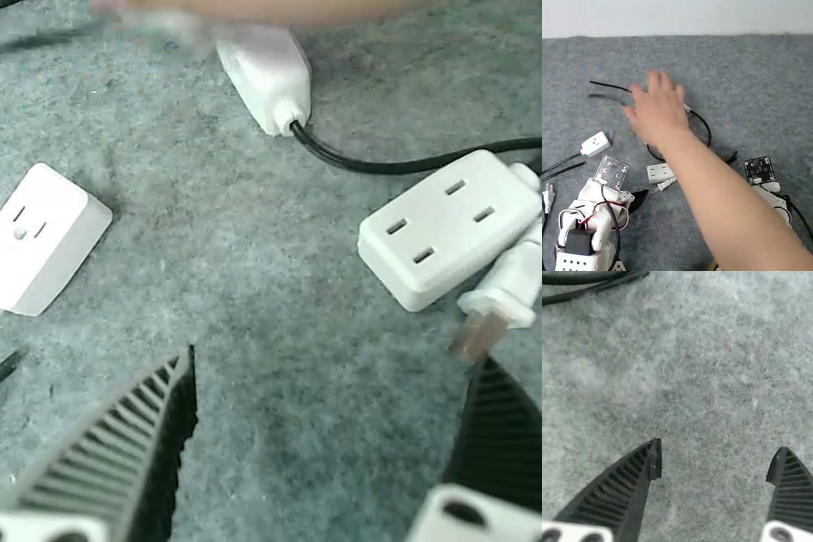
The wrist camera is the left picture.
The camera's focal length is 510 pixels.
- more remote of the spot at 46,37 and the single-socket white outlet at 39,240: spot at 46,37
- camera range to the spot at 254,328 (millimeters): 154
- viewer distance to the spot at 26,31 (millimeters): 209
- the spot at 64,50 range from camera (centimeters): 20
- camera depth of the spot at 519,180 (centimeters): 14
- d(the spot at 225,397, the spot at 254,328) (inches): 1
